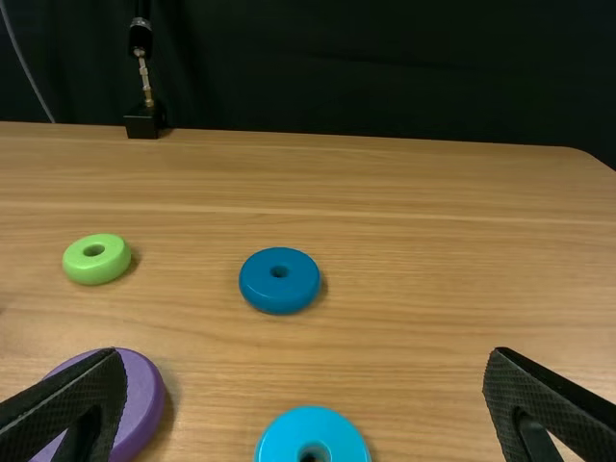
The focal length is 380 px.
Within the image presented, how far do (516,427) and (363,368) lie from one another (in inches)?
7.41

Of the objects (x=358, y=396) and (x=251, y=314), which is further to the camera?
(x=251, y=314)

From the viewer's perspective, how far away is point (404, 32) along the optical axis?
1.977ft

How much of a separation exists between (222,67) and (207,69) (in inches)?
1.12

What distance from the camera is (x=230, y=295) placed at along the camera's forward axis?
313 mm

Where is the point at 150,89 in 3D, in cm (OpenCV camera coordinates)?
(-23.3, -22.0, 57.0)

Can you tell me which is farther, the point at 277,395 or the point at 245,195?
the point at 245,195

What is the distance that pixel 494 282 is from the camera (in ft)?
1.11

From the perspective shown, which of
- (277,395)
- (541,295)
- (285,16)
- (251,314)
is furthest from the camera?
(285,16)

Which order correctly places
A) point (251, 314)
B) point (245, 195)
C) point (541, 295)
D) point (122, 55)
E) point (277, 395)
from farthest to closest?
1. point (122, 55)
2. point (245, 195)
3. point (541, 295)
4. point (251, 314)
5. point (277, 395)

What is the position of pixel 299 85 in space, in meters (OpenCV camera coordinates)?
(-0.004, -0.261, 0.659)

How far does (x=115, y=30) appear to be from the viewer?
0.62m

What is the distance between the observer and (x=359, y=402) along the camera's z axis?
0.24 metres

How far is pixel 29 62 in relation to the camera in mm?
664

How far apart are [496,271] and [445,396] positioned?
15.5 cm

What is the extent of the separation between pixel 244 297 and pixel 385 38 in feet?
1.70

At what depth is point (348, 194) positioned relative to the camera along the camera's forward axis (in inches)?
17.91

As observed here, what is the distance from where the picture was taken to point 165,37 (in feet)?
2.06

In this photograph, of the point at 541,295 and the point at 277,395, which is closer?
the point at 277,395

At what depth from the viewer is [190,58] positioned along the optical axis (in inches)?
25.38

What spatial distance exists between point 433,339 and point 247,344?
14.1cm

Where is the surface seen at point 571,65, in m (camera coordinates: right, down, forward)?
(0.447, -0.277, 0.613)

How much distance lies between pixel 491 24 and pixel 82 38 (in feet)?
2.23
